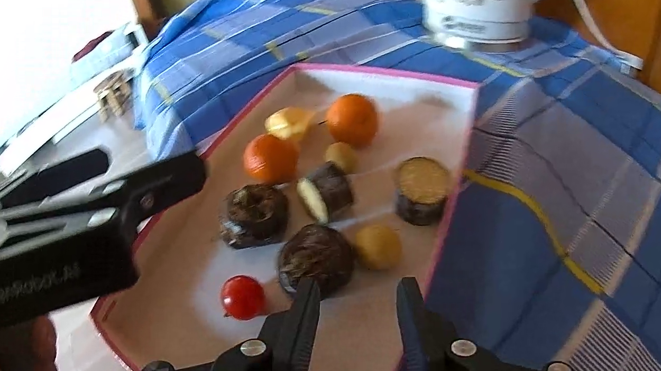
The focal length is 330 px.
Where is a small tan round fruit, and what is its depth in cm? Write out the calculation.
Position in the image: (377, 244)
Opposite edges: (355, 246), (401, 246)
Span in pixels = 401 - 355 = 46 px
Actual span ≈ 2.5 cm
Depth = focal length * actual span / span in pixels = 330 * 2.5 / 46 = 17.9 cm
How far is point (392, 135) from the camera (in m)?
0.261
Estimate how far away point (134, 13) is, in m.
1.774
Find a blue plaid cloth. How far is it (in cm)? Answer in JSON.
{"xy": [627, 251], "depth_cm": 17.1}
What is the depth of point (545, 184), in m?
0.206
